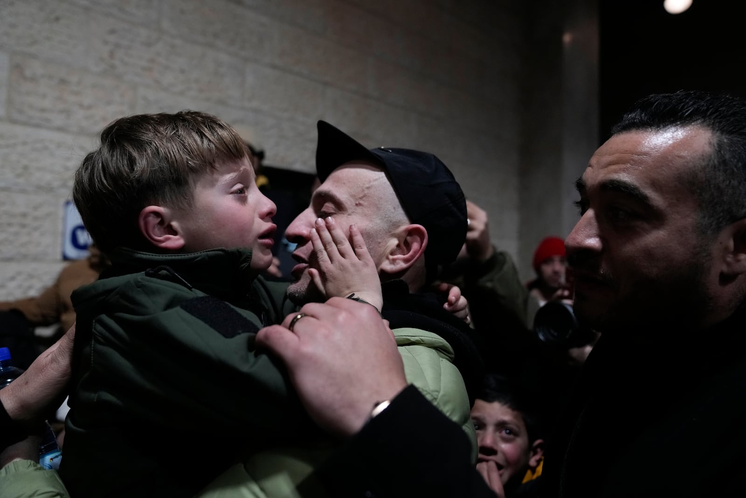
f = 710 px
* **measured depth of the black baseball cap near (409, 186) (inches):** 43.4
* **camera depth of the camera lens (inches):** 52.1
* **the surface at (708, 238) depth estimate (inches):** 33.3
* **direct distance the black baseball cap near (409, 186)–the camera lens near (555, 322) (inches):** 16.9
* **the surface at (3, 93) observed depth (inches):** 63.0
* **depth to the surface at (677, 108) (inches):** 35.2
* **sensor-to-surface at (409, 428) distance (inches):** 28.6
